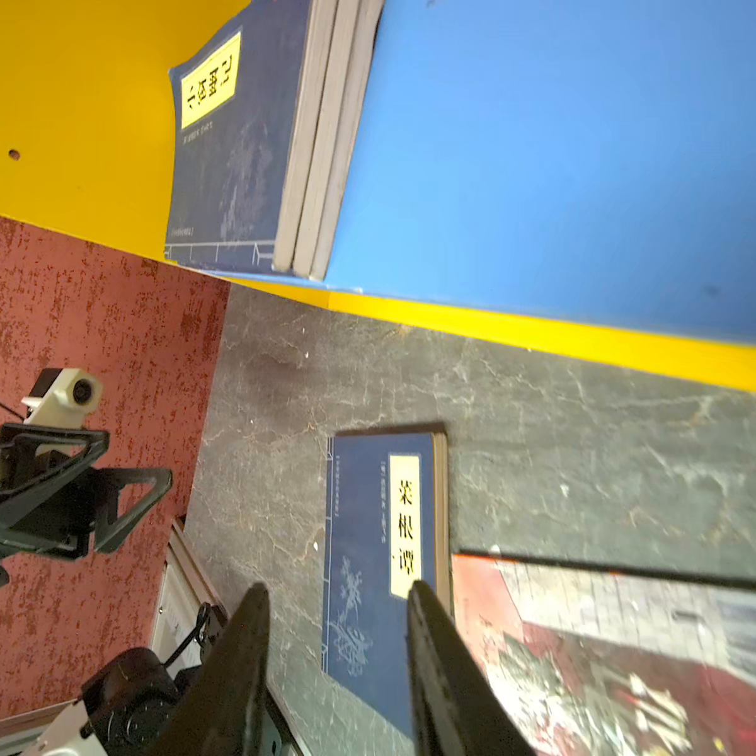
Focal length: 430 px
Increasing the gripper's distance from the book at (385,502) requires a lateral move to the left.
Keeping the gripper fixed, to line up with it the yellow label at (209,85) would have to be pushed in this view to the right.
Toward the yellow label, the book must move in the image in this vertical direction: up.
